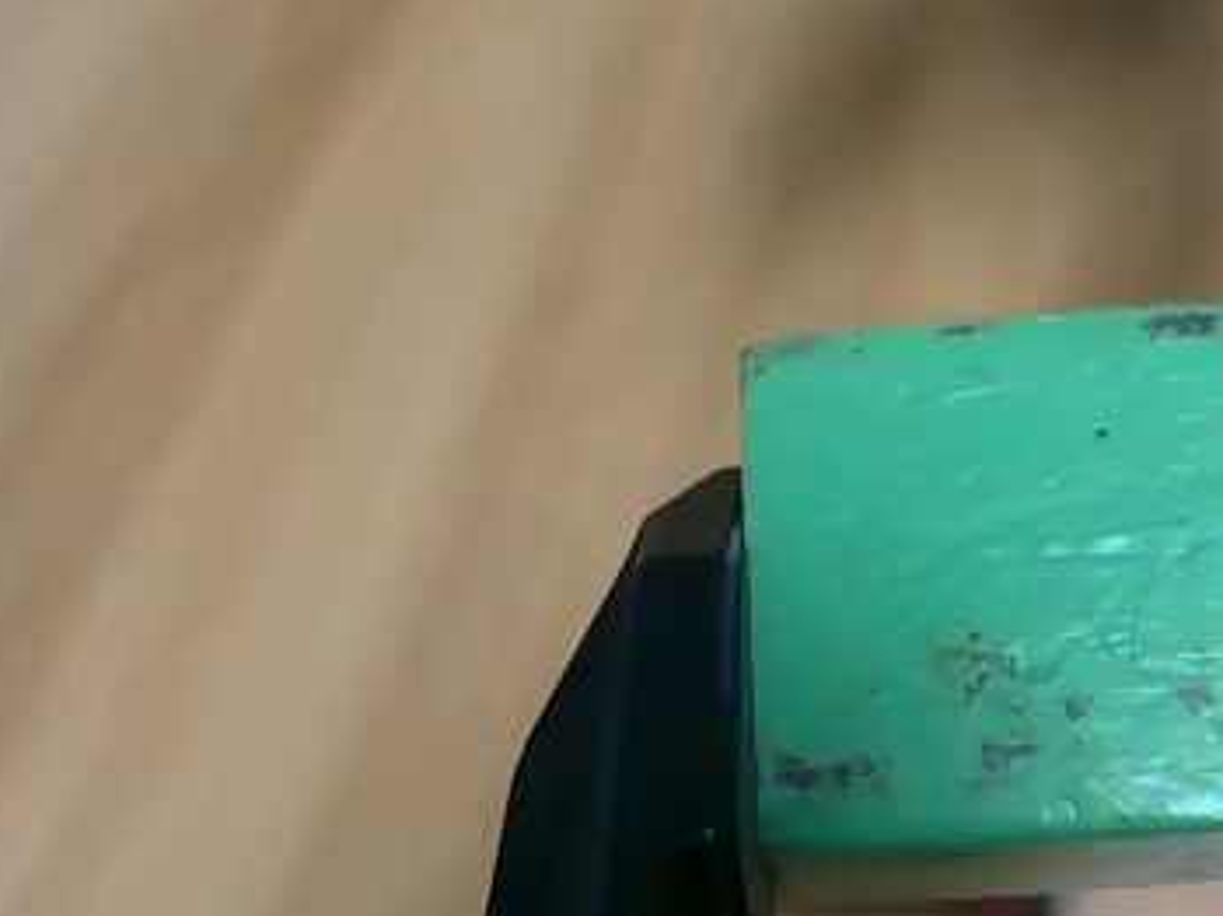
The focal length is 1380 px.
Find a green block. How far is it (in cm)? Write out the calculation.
Pixel: (1036, 655)
Endpoints: (1010, 318), (1049, 887)
Size in pixels = √((1049 - 1010)² + (887 - 318)²) = 570 px
Physical size ≈ 4.6 cm
Depth = focal length × physical size / size in pixels = 1380 × 4.6 / 570 = 11.1 cm
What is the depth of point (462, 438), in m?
0.28
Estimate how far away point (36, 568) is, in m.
0.26
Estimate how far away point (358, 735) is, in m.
0.24
